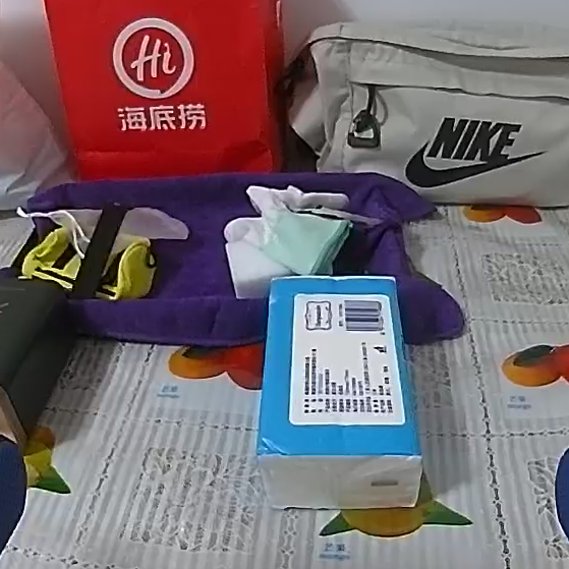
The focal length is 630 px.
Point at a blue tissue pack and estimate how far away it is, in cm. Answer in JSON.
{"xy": [338, 443], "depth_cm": 32.3}
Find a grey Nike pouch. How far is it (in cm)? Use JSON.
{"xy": [508, 112], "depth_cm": 58.7}
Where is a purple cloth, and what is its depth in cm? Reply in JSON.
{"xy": [190, 305], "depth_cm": 45.7}
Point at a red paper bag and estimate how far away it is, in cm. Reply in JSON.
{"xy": [168, 44], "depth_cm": 58.7}
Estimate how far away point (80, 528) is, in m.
0.337
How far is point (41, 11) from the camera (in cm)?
68.3
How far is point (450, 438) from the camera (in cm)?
39.1
